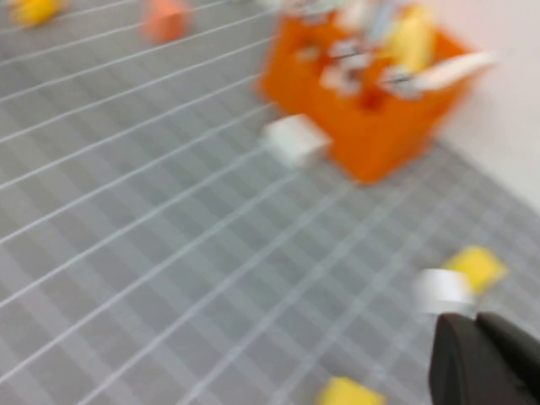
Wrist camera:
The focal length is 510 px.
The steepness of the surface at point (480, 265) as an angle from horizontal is 5 degrees.
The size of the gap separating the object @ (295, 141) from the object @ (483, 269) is 0.172 metres.
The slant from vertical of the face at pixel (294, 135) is 86 degrees.
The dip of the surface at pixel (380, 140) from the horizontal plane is 89 degrees.
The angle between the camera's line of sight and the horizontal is 46 degrees.
